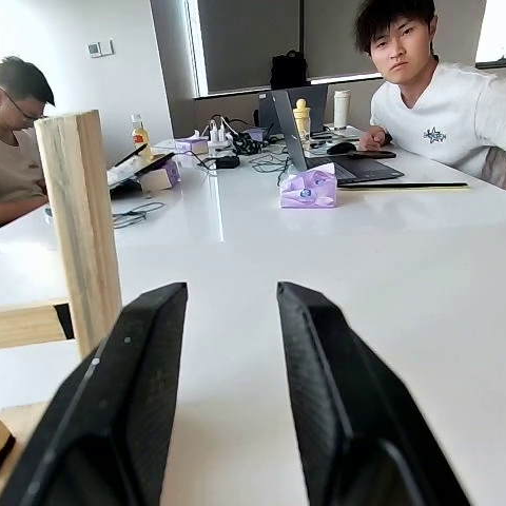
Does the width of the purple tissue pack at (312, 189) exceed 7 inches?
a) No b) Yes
a
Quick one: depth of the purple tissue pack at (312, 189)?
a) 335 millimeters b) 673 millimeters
b
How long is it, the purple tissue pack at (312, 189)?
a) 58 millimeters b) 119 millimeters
b
